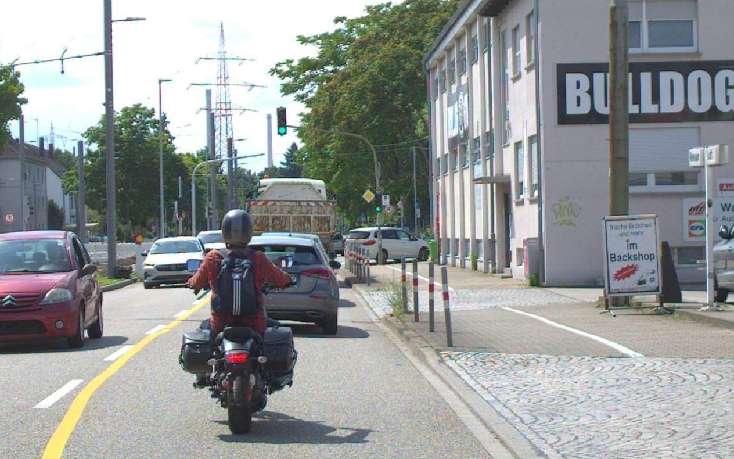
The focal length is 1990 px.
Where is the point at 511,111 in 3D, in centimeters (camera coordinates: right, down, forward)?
(404, -329, 5598)

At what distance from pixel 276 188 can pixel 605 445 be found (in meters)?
48.7

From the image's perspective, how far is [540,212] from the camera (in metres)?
50.9

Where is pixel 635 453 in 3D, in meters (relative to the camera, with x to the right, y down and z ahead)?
(1.78, 1.47, 13.21)

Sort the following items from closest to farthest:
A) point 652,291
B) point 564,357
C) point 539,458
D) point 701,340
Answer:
point 539,458 → point 564,357 → point 701,340 → point 652,291

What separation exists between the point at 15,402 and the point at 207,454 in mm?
4176

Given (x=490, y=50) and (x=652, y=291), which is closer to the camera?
(x=652, y=291)

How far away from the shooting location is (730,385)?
17.9 meters

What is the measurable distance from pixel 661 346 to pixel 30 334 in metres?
8.00

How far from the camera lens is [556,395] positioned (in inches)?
694

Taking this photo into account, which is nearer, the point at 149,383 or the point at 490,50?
the point at 149,383

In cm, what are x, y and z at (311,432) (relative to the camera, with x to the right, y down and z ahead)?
(-41, 150, 1472)

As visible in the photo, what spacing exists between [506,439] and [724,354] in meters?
7.61

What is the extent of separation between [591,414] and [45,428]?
432 centimetres

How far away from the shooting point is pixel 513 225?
184 ft

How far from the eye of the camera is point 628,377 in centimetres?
1917

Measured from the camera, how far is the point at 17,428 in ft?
48.6

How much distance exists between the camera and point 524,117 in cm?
5568

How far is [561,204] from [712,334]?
21.8 metres

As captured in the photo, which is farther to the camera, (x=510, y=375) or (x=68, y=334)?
(x=68, y=334)

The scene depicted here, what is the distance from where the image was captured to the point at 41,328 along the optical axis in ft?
81.6

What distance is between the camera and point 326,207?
5564cm

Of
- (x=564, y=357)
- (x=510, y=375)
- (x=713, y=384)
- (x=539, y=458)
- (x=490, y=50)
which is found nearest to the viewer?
(x=539, y=458)
